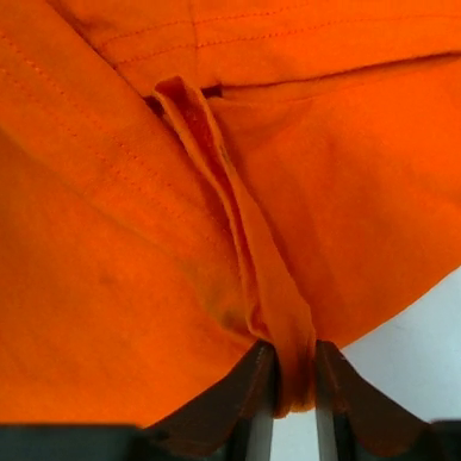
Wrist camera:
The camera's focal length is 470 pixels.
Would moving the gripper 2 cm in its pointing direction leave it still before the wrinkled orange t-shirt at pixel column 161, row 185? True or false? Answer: True.
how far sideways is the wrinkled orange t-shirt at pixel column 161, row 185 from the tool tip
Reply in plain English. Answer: To line the gripper up with the wrinkled orange t-shirt at pixel column 161, row 185, it needs to move 4.2 cm to the left.
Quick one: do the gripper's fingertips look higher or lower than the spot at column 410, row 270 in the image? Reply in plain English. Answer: The gripper's fingertips are lower in the image.
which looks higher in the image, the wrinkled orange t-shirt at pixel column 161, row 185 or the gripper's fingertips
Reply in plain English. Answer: The wrinkled orange t-shirt at pixel column 161, row 185 is higher in the image.
